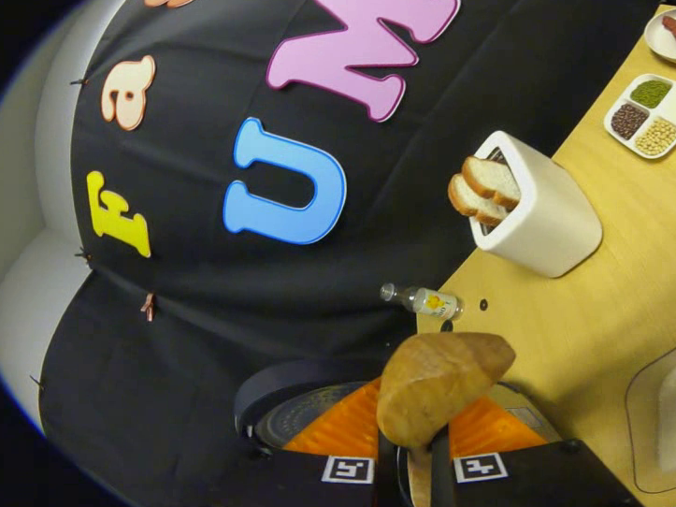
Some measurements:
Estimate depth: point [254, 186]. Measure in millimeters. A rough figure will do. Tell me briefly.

Its depth is about 674 mm.

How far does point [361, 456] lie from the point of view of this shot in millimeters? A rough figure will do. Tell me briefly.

Its depth is about 70 mm.

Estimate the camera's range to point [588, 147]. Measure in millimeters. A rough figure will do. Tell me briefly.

346 mm.

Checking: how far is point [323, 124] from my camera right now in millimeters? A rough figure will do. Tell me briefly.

That's 562 mm.

